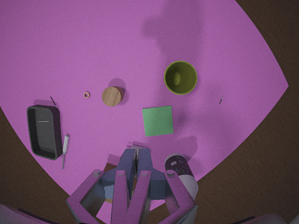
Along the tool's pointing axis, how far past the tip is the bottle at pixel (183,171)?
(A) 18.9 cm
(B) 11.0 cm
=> A
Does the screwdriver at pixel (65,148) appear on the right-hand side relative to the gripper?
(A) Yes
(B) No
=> B
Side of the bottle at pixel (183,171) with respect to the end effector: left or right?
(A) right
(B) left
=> A
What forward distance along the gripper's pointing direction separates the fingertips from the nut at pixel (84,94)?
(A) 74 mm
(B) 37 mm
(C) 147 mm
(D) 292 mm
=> D
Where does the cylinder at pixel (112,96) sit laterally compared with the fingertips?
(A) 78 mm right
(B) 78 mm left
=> B
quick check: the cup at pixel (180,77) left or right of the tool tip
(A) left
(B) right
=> B
